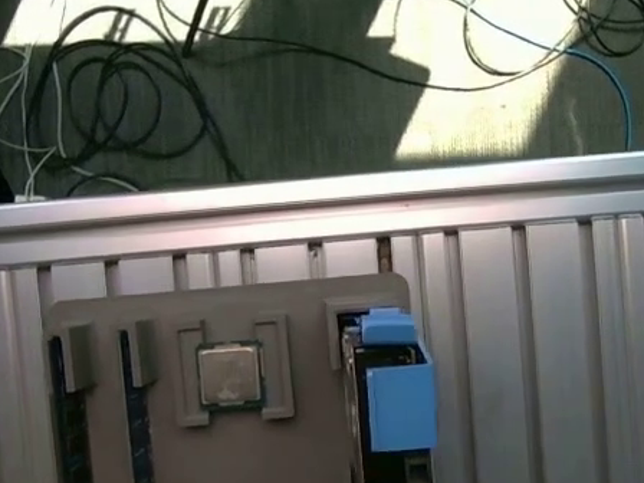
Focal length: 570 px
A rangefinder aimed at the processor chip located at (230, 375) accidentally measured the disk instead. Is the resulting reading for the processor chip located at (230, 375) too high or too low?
Too low

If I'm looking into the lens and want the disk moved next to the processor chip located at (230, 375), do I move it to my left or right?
Right

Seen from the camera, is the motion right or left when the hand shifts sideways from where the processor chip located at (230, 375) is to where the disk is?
Right

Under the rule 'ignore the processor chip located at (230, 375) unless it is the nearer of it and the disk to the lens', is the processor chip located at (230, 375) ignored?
Yes

